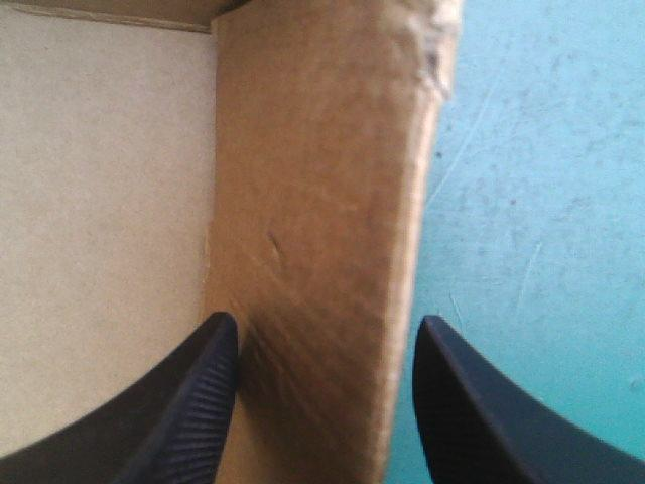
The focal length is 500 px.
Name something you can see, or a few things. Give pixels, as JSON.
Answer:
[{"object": "wall", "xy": [323, 202]}]

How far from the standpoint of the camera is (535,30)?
0.537 ft

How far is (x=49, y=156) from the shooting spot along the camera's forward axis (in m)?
0.166

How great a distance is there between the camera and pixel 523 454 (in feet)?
0.219

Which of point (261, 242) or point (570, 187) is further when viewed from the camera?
point (570, 187)

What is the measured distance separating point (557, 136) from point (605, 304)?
0.064 metres

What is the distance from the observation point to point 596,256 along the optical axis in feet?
0.586

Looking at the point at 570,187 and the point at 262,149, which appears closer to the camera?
the point at 262,149

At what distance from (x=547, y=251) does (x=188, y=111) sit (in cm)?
13.3

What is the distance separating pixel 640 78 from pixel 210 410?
0.552 ft

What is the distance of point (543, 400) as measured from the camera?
18.8 cm

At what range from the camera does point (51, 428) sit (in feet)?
0.601

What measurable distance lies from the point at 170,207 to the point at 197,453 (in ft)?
0.320

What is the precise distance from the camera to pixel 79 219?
0.170 metres

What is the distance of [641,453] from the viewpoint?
19.4 cm

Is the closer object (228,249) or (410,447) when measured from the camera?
(228,249)

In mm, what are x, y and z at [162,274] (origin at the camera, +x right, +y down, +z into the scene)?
(-55, 20, 174)

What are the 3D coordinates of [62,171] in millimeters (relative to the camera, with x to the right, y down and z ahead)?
(-86, -15, 167)
